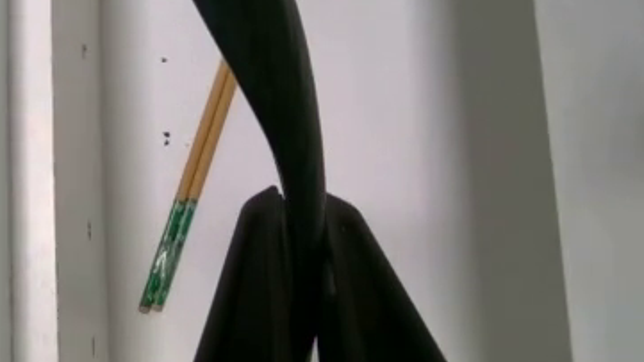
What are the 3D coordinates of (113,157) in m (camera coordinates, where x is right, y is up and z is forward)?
(-0.137, 0.015, 0.371)

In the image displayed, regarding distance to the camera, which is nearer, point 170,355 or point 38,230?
point 38,230

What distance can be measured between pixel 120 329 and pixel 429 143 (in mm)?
232

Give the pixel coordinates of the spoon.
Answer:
(263,50)

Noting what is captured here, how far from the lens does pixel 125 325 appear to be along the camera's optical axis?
1.157 feet

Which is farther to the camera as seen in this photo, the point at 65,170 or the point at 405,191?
the point at 405,191

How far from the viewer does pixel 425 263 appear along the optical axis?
38.0cm

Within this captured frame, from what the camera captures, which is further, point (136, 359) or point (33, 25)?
point (136, 359)

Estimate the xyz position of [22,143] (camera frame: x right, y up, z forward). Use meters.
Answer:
(-0.122, 0.016, 0.226)

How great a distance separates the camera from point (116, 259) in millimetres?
358

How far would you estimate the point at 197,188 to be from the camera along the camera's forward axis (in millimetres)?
374

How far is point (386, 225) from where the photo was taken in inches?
14.98

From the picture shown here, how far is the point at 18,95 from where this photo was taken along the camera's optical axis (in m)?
0.229

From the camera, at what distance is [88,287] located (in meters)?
0.290

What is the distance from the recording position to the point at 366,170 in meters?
0.384

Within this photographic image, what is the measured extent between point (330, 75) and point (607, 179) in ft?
0.728

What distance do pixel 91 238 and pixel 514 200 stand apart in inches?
10.45

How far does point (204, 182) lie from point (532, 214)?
8.44 inches
